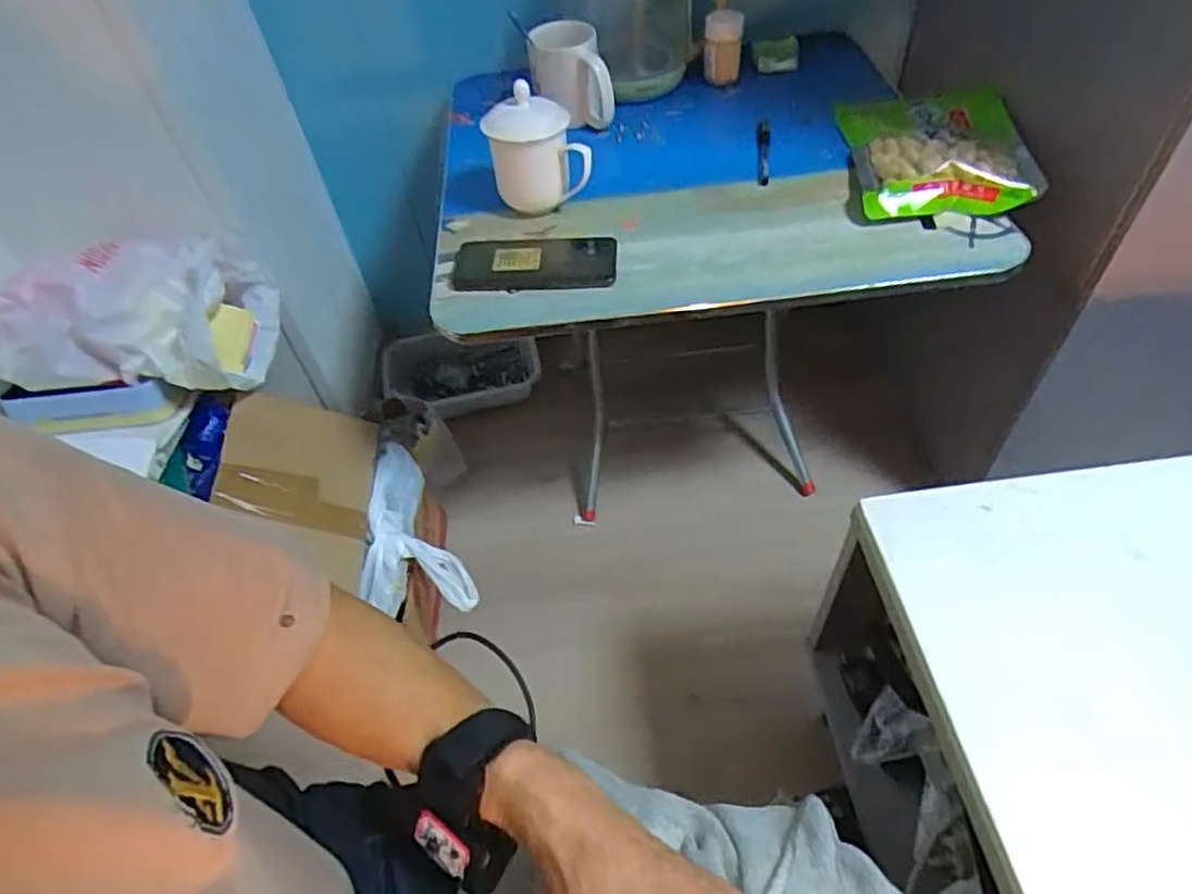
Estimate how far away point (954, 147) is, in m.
0.734
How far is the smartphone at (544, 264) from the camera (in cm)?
69.9
